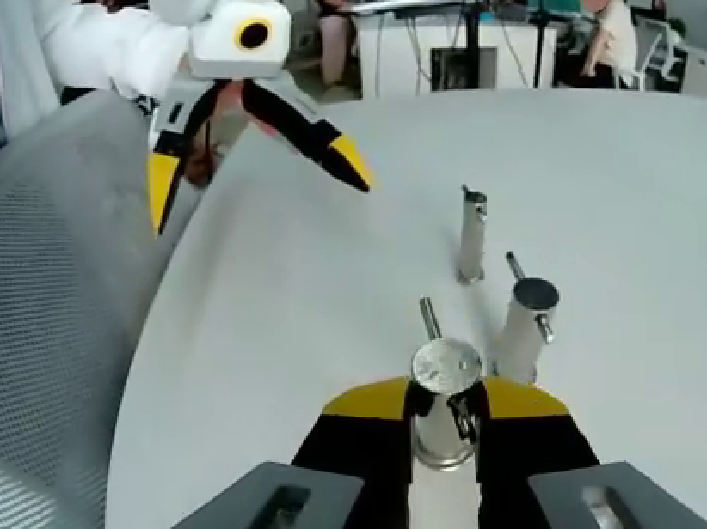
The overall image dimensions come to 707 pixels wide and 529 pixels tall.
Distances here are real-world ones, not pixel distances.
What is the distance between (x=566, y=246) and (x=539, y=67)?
5.947 ft

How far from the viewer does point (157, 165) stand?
0.193 metres

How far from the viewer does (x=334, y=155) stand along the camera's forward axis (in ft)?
0.876

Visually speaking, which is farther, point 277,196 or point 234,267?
point 277,196

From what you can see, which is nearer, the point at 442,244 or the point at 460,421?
the point at 460,421

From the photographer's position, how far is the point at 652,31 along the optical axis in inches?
71.75

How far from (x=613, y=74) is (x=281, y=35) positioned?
2.190 meters

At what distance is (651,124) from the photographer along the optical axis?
0.401 metres

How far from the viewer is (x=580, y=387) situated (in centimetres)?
15.6

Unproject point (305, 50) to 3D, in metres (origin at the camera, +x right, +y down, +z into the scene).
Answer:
(-0.736, -2.715, 4.143)

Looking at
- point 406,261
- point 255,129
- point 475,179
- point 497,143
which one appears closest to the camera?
point 406,261

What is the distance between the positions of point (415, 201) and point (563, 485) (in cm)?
27.7

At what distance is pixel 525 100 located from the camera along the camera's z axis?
503 mm

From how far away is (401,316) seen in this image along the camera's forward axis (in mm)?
216

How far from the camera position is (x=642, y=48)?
1.879m

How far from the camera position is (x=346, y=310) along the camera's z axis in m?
0.227

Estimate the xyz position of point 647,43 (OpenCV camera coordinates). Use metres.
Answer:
(2.346, -1.788, 1.848)

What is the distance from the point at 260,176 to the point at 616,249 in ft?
1.171

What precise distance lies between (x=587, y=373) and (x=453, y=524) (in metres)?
0.106

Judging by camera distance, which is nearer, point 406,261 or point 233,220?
point 406,261

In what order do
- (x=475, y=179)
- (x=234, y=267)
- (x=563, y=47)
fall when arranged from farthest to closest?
(x=563, y=47) → (x=475, y=179) → (x=234, y=267)

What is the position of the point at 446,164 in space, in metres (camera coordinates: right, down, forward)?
(0.095, -0.104, 0.358)

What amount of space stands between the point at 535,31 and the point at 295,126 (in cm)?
194.6
